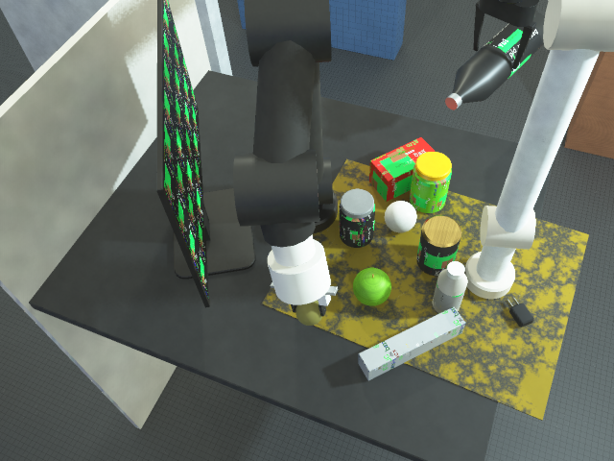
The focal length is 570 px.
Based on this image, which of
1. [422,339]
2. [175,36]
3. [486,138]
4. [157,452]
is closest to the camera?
[422,339]

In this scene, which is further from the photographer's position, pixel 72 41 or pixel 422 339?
pixel 72 41

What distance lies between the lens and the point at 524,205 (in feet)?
2.96

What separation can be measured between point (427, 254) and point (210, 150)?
0.60 m

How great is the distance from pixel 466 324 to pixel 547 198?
137.6 cm

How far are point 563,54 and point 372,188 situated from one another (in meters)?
0.64

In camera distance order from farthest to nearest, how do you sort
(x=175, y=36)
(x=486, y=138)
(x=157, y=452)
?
(x=157, y=452), (x=486, y=138), (x=175, y=36)

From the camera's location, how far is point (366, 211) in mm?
1107

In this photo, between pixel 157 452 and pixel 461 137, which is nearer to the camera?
pixel 461 137

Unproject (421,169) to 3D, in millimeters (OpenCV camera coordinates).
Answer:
(231, -123, 1155)

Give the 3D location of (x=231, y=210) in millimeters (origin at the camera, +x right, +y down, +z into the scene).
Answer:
(-166, -43, 1265)

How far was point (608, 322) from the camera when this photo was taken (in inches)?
76.22

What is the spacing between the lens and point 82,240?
1.25m

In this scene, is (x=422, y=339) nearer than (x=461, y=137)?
Yes

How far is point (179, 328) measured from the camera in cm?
111.3

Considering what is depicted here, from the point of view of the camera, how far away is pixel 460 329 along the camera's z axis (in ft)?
3.45

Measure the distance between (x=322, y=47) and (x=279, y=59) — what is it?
57 mm

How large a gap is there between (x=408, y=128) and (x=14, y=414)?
5.047ft

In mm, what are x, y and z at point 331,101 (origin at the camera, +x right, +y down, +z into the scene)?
(63, -331, 1471)

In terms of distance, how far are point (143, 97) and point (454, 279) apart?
0.82 metres

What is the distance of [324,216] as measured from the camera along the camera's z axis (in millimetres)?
1207

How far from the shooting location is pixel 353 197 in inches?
44.46

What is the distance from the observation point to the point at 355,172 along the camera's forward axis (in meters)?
1.32
